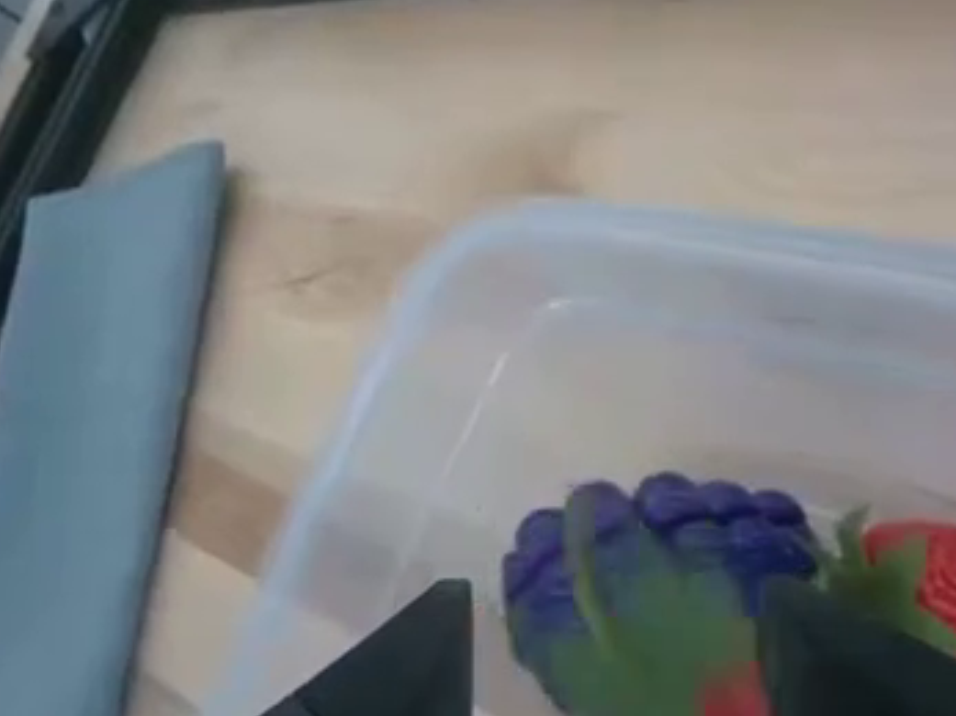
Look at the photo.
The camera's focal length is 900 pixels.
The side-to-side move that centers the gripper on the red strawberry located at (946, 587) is 6.1 centimetres to the right.
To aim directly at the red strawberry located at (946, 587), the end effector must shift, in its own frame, down.
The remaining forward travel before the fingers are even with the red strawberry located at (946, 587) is 4.3 centimetres.
